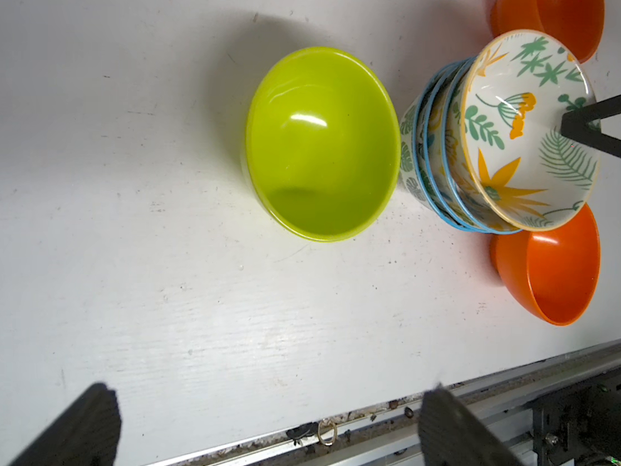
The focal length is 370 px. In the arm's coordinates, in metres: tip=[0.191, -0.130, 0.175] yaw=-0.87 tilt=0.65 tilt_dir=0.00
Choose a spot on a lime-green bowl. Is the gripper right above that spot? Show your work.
Lime-green bowl: at (320, 141)
Going straight down, the gripper lands at: (164, 279)
Gap right in the image ~ 0.108 m
Gap up in the image ~ 0.087 m
Image right, in the arm's axes = (cos(yaw), sin(yaw)) = (cos(-0.87), sin(-0.87)) = (0.645, -0.764)
Image up, in the arm's axes = (-sin(yaw), cos(yaw)) = (0.764, 0.645)
Move = gap right * image right + gap up * image up = 0.108 * (0.645, -0.764) + 0.087 * (0.764, 0.645) = (0.136, -0.026) m
Goal = tip + move = (0.191, -0.130) + (0.136, -0.026) = (0.327, -0.156) m
Length of the move = sqrt(0.136**2 + (-0.026)**2) = 0.138 m
Lined up (within 0.02 m)? 0.138 >= 0.02, so no
